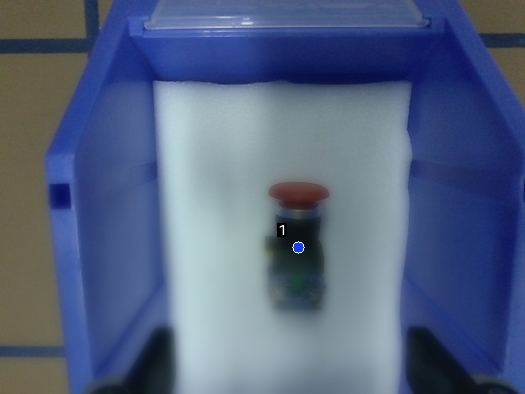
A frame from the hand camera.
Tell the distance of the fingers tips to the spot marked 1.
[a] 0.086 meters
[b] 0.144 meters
a
